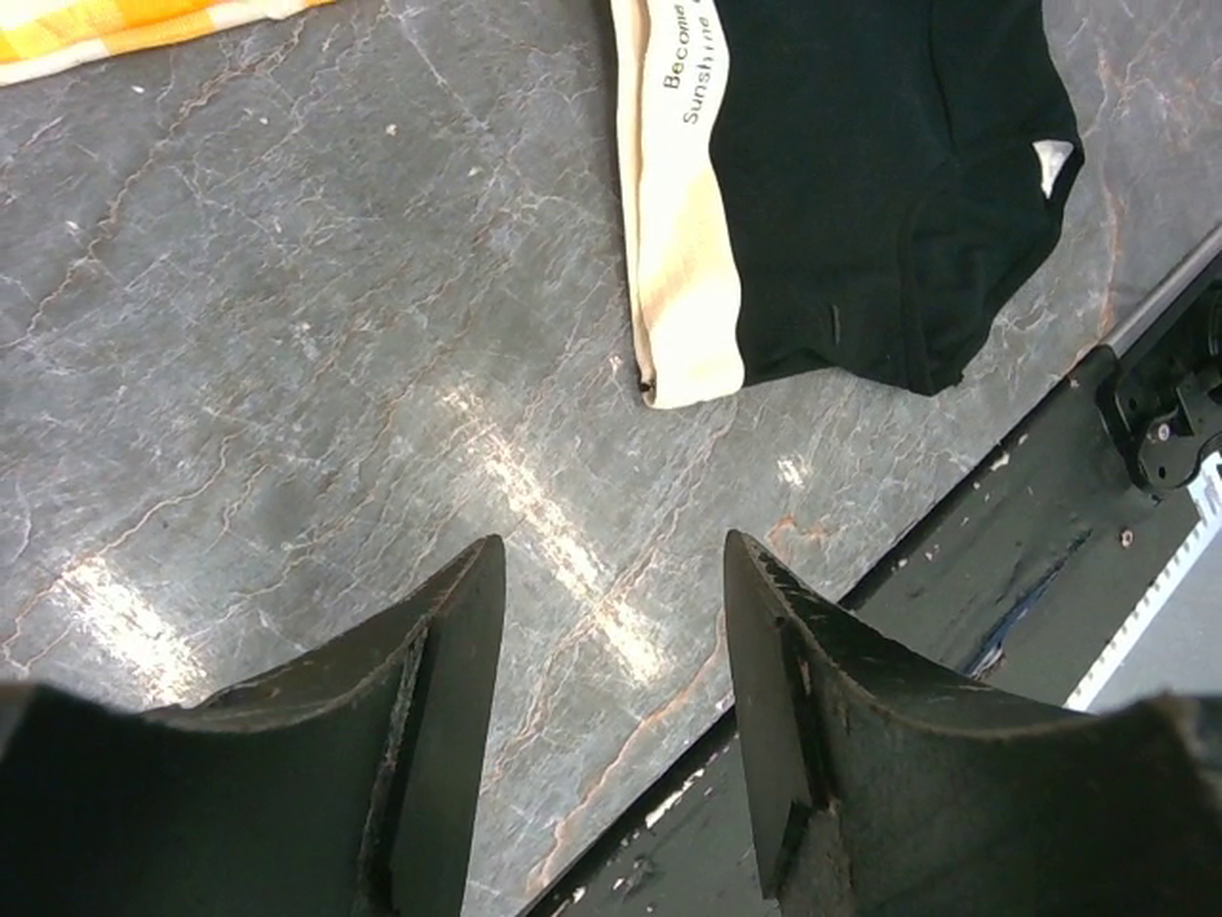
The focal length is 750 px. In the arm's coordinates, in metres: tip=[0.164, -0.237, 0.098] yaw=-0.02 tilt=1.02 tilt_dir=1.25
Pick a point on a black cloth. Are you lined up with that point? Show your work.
Black cloth: pixel (881, 123)
Spot straight below the gripper: (494, 542)
Gap right in the image ≈ 0.153 m
Gap up in the image ≈ 0.163 m
Image right, in the arm's axes = (cos(yaw), sin(yaw)) = (cos(-0.02), sin(-0.02)) = (1.000, -0.020)
Image up, in the arm's axes = (-sin(yaw), cos(yaw)) = (0.020, 1.000)
Move = gap right · image right + gap up · image up = 0.153 · (1.000, -0.020) + 0.163 · (0.020, 1.000) = (0.156, 0.160) m
Target = tip + move = (0.164, -0.237) + (0.156, 0.160) = (0.320, -0.077) m
Length of the move = √(0.156² + 0.160²) = 0.223 m
Lined up (within 0.02 m)? 0.223 ≥ 0.02, so no
